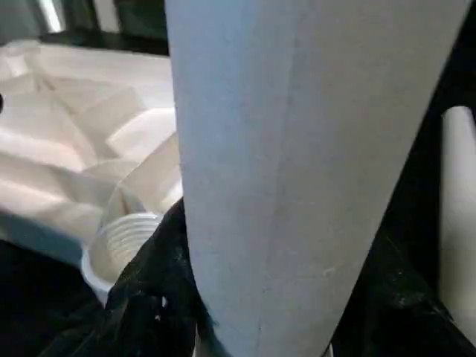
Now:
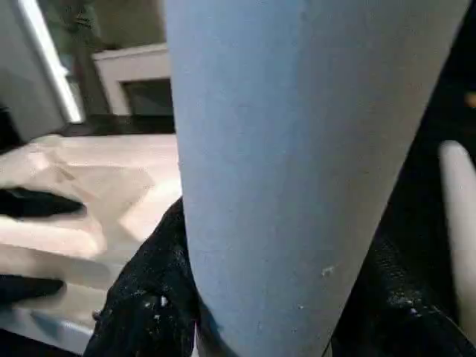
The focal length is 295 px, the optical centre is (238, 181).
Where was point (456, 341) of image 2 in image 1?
on the gripper
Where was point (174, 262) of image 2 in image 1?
on the gripper
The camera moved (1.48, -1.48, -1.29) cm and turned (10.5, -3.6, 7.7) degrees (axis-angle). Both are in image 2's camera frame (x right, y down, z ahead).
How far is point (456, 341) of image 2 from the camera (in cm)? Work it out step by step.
In image 1: it moves with the camera, so can't triangulate
Depth by eye: about 5.5 cm
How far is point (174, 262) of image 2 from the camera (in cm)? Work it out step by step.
In image 1: it moves with the camera, so can't triangulate
Depth by eye: about 7.2 cm
